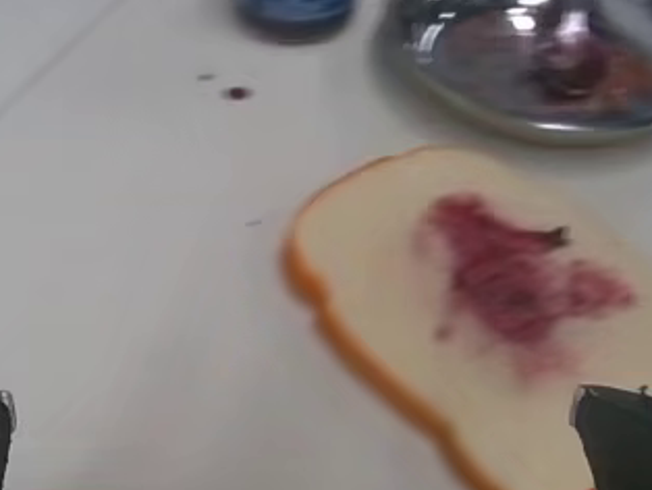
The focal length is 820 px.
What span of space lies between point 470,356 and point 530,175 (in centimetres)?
10.4

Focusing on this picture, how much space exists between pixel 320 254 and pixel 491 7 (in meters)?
0.181

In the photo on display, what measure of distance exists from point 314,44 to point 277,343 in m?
0.171

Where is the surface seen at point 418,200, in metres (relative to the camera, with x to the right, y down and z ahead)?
(0.032, -0.015, 0.300)

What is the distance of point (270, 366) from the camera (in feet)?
0.860

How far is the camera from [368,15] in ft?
1.336

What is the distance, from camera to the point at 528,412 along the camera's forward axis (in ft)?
0.797

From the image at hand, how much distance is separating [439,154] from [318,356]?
0.317ft

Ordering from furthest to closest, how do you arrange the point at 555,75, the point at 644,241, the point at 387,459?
1. the point at 555,75
2. the point at 644,241
3. the point at 387,459

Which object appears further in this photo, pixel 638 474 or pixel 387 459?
pixel 387 459

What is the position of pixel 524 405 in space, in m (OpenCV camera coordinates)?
(0.057, 0.047, 0.244)

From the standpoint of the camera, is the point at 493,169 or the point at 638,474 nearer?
the point at 638,474

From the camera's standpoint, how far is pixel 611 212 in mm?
322

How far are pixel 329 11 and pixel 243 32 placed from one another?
42 mm

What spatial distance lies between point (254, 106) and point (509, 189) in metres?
0.113

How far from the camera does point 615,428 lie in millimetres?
95

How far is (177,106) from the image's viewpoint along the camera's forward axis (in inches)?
13.84

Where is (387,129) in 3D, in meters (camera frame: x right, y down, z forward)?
(0.024, -0.046, 0.349)

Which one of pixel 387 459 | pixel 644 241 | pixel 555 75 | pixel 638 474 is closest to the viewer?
pixel 638 474

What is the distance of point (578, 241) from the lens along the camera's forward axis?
0.291m

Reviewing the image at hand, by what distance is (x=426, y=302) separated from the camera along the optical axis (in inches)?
10.59

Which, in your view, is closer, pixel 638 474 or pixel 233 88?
pixel 638 474

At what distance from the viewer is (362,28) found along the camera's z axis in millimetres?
399
